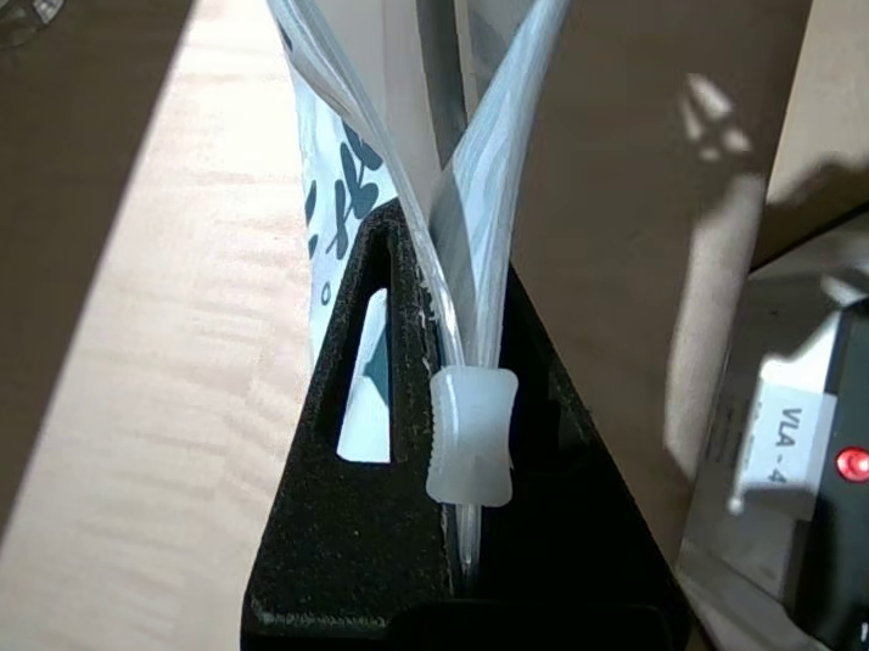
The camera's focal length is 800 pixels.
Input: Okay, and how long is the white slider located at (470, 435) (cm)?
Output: 1.4
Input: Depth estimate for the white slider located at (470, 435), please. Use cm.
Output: 7.6
